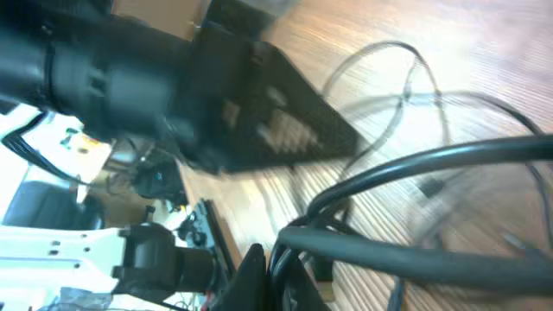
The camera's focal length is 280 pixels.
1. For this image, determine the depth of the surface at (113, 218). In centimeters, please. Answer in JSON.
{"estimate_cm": 228.2}
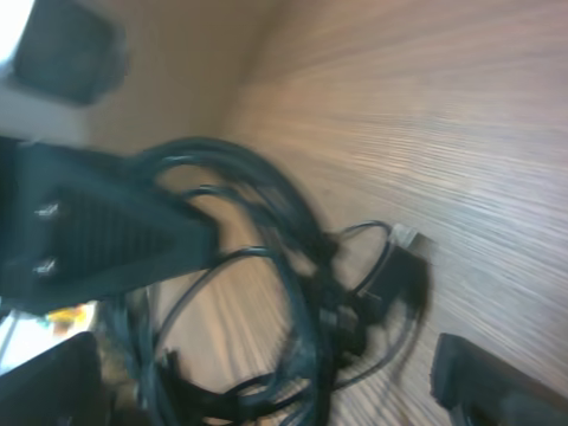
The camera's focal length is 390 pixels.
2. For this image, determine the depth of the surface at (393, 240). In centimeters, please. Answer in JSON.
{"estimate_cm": 30.5}
